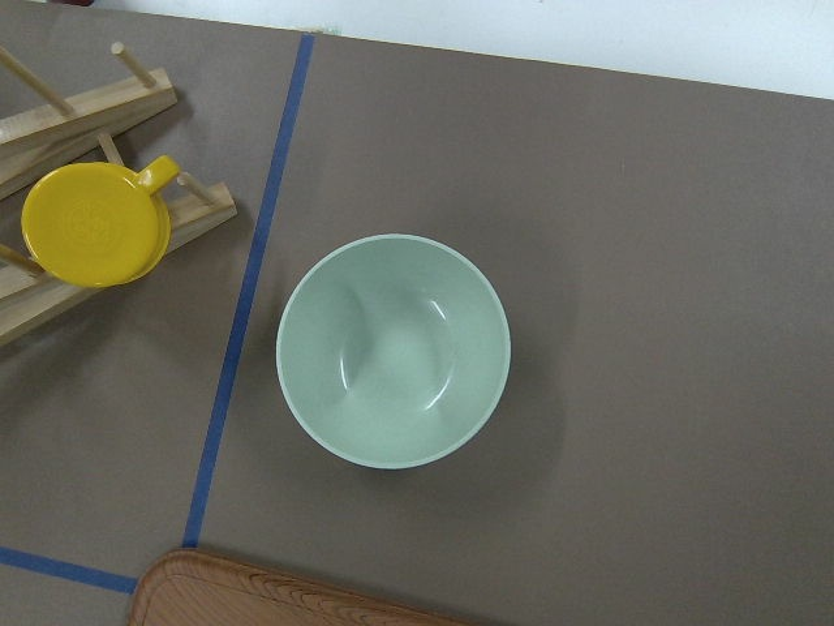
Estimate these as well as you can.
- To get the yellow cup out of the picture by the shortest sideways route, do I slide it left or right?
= left
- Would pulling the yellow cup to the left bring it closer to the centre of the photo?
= no
